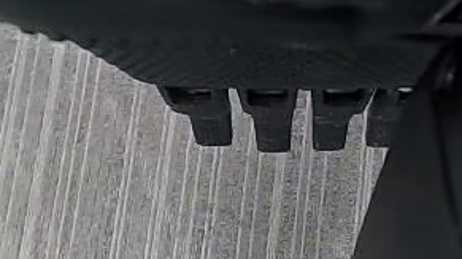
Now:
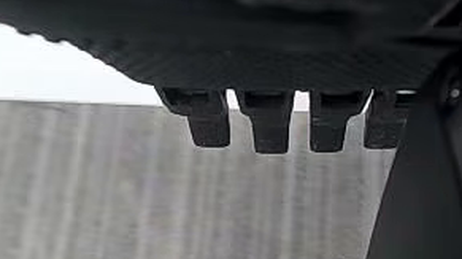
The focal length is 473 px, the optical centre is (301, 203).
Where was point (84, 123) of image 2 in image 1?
hidden
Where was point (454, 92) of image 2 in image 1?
on the gripper
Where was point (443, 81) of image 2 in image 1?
on the gripper
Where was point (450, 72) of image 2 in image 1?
on the gripper
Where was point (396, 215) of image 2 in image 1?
on the gripper
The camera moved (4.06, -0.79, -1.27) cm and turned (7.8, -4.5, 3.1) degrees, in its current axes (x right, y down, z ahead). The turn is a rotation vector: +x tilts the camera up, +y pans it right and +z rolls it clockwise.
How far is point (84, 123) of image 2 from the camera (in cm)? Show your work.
Same point in image 1: hidden, so can't triangulate
Estimated depth ≈ 67.6 cm
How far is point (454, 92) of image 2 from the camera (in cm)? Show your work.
Same point in image 1: it moves with the camera, so can't triangulate
Estimated depth ≈ 5.8 cm
